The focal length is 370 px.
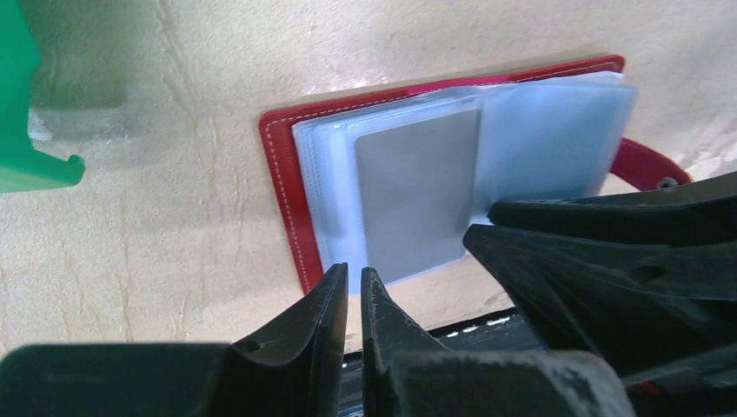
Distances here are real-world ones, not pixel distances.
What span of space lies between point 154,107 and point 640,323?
0.591 feet

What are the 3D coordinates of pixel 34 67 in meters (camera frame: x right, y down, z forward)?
(-0.095, -0.040, 0.103)

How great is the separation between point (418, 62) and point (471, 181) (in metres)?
0.060

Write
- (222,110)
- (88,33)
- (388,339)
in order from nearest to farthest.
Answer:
(388,339)
(88,33)
(222,110)

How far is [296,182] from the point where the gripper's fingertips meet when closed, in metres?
0.044

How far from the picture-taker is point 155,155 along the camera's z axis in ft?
0.443

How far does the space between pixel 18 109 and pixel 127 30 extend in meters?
0.039

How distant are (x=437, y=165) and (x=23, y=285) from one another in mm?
177

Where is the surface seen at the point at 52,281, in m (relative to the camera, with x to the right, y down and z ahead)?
(-0.133, 0.028, 0.152)

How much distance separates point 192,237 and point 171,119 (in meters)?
0.053

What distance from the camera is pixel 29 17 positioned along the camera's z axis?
0.337ft

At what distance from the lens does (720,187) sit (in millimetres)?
125

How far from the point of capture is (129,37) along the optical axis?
0.112 m

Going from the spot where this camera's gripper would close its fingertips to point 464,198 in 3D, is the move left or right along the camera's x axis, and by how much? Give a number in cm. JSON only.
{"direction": "right", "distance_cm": 5.1}

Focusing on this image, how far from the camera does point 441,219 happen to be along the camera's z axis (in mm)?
181

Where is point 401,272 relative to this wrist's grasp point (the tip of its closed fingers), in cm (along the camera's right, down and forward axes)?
(2.2, 0.7, 4.6)

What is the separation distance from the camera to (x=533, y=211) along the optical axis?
0.170 metres

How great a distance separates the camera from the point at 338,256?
176mm

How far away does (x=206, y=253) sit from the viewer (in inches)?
6.55

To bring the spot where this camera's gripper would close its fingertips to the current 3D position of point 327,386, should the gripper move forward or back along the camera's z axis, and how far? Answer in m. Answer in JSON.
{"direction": "back", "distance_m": 0.067}

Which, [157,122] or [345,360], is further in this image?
[345,360]

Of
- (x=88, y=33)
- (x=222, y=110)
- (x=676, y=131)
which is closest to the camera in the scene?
(x=88, y=33)

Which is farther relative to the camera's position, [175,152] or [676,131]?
[676,131]

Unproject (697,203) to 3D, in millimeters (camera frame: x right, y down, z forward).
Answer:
(108, -3, 124)

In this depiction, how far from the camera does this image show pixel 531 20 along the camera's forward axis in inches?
5.75

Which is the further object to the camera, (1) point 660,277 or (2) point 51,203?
(2) point 51,203

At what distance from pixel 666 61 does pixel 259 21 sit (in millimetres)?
188
